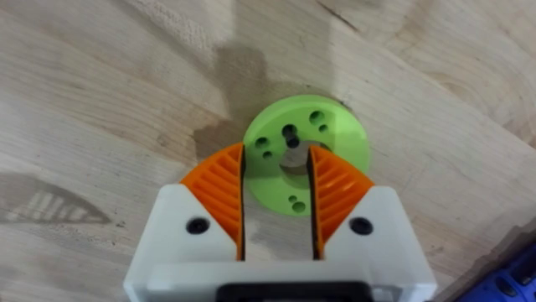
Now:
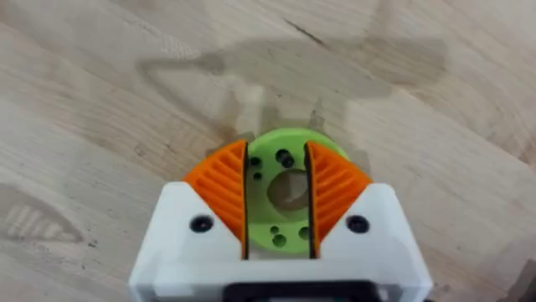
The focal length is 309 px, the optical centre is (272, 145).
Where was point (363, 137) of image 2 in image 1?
[387, 126]
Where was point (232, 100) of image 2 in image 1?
[258, 90]
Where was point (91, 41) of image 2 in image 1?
[100, 25]
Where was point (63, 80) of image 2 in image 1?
[72, 70]
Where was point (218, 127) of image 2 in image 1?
[242, 117]
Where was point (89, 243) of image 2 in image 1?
[117, 224]
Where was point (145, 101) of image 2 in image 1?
[165, 92]
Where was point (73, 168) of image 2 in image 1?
[93, 158]
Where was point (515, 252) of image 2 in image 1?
[504, 220]
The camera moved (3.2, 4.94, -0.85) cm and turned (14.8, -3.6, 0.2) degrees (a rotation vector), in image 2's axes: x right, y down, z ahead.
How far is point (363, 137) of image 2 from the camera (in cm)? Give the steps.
Match in image 1: (387, 126)
Lens distortion: small
With the camera's turn undone = (387, 126) rotated by (-14.8, 3.6, -0.2) degrees = (412, 207)
Disparity in y = 207 - 137 = 70 px
Pixels from centre = 207 - 145 = 62 px
Depth = (focal length · move down - pixels from centre · move ahead) / disparity = (309 · 4.94 - 62 · (-0.85)) / 70 = (1526.46 - (-52.7)) / 70 = 1579.16 / 70 = 22.6 cm
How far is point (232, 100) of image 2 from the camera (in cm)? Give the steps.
Match in image 1: (258, 90)
Lens distortion: small
With the camera's turn undone = (258, 90) rotated by (-14.8, 3.6, -0.2) degrees = (278, 170)
Disparity in y = 170 - 100 = 70 px
Pixels from centre = 170 - 145 = 25 px
Depth = (focal length · move down - pixels from centre · move ahead) / disparity = (309 · 4.94 - 25 · (-0.85)) / 70 = (1526.46 - (-21.25)) / 70 = 1547.71 / 70 = 22.1 cm
